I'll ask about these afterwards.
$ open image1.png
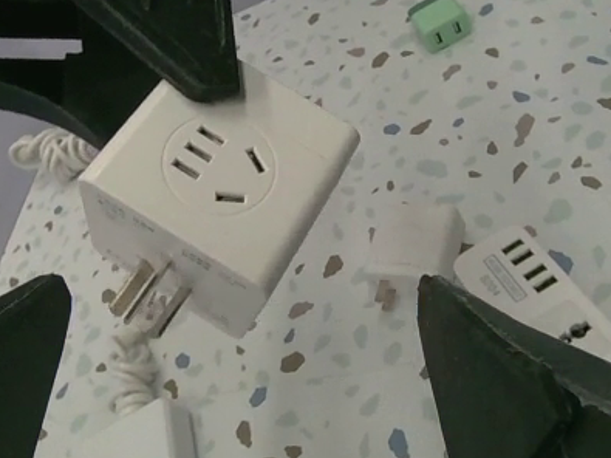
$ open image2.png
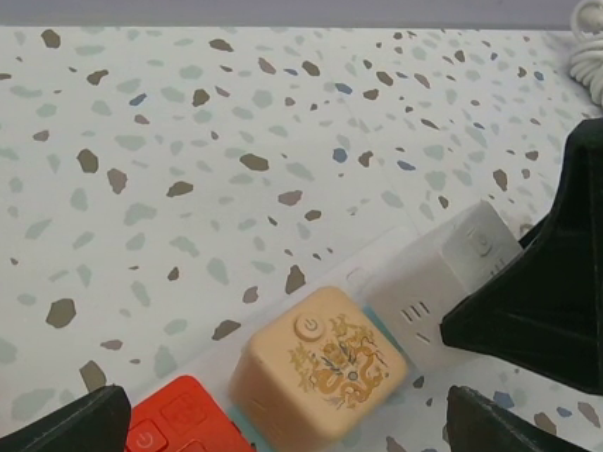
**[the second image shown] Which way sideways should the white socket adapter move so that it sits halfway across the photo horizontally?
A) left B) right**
A

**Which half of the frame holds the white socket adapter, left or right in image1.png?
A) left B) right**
A

